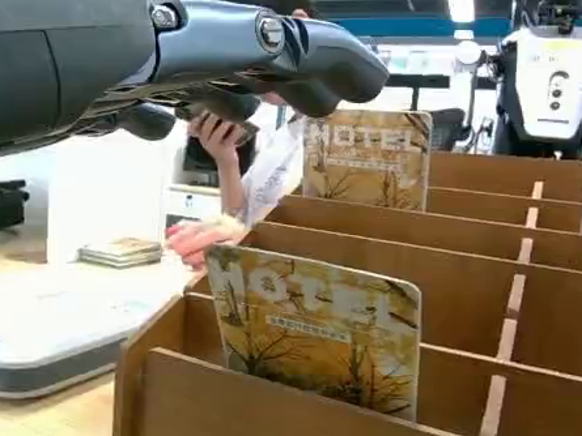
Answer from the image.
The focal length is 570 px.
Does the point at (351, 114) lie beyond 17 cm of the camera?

yes

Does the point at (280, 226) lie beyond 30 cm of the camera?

no

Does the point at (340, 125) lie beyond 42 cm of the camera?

no

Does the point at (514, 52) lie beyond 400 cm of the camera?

no

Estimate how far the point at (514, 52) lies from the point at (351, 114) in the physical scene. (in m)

approx. 1.502 m

